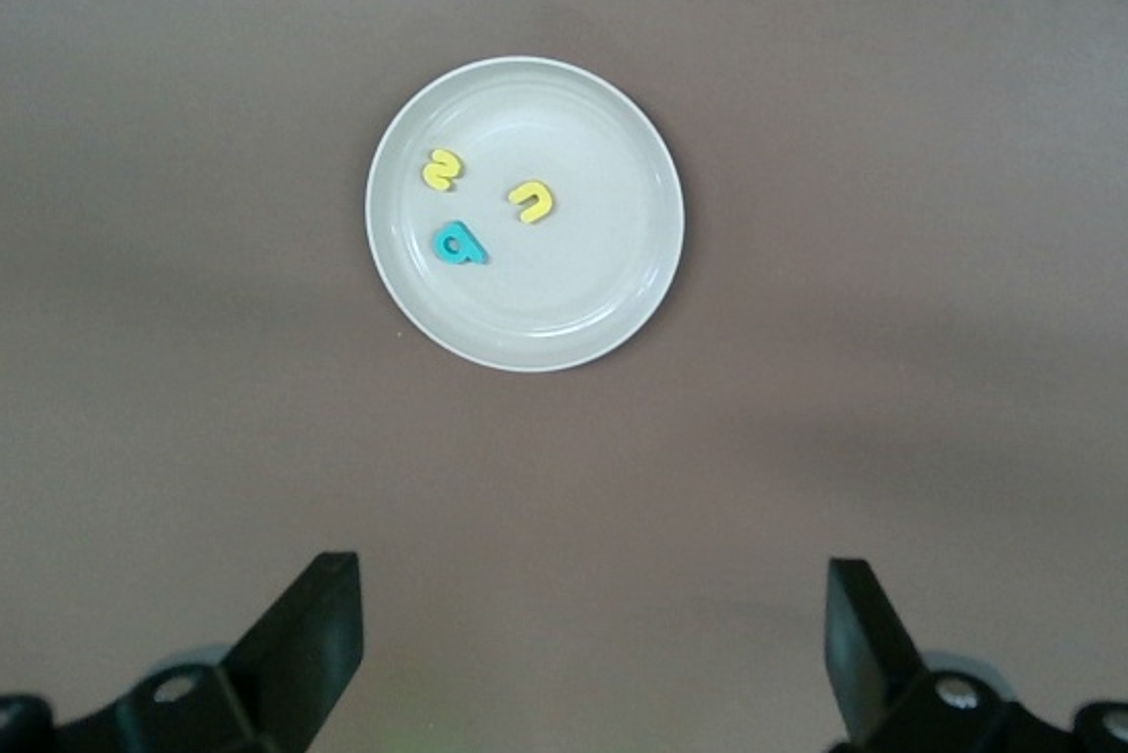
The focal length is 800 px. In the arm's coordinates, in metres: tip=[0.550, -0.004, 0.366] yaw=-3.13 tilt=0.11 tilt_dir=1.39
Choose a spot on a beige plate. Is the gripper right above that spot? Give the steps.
Beige plate: at (589, 294)
Going straight down, the gripper lands at: (641, 255)
Error right in the picture ~ -0.036 m
Error up in the picture ~ -0.028 m
Picture right, in the arm's axes = (cos(yaw), sin(yaw)) = (cos(-3.13), sin(-3.13)) = (-1.000, -0.012)
Picture up, in the arm's axes = (-sin(yaw), cos(yaw)) = (0.012, -1.000)
Move = error right * picture right + error up * picture up = -0.036 * (-1.000, -0.012) + (-0.028) * (0.012, -1.000) = (0.036, 0.028) m
Target = tip + move = (0.550, -0.004) + (0.036, 0.028) = (0.586, 0.024) m
Length of the move = sqrt(0.036**2 + 0.028**2) = 0.046 m
Lined up (within 0.02 m)? 0.046 >= 0.02, so no
